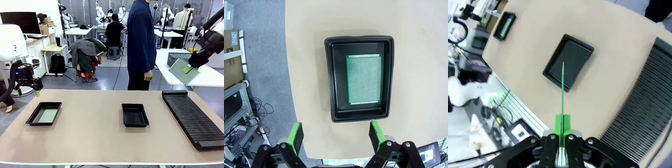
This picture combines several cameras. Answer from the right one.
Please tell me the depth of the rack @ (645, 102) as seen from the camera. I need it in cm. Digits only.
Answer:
33.9
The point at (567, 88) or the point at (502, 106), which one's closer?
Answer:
point at (567, 88)
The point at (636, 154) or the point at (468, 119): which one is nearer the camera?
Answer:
point at (636, 154)
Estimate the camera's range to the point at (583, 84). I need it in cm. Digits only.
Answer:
46.6
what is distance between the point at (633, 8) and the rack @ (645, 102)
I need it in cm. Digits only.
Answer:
133.7
